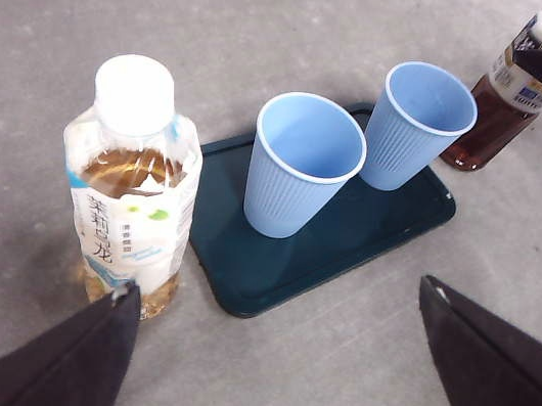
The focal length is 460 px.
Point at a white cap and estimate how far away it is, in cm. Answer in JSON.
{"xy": [134, 100], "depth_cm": 18.8}
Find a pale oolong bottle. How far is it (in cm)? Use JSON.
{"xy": [132, 151], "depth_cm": 20.4}
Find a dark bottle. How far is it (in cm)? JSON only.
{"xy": [511, 98], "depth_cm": 43.9}
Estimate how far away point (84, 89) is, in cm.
44.3
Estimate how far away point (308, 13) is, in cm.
61.0
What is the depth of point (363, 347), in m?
0.374
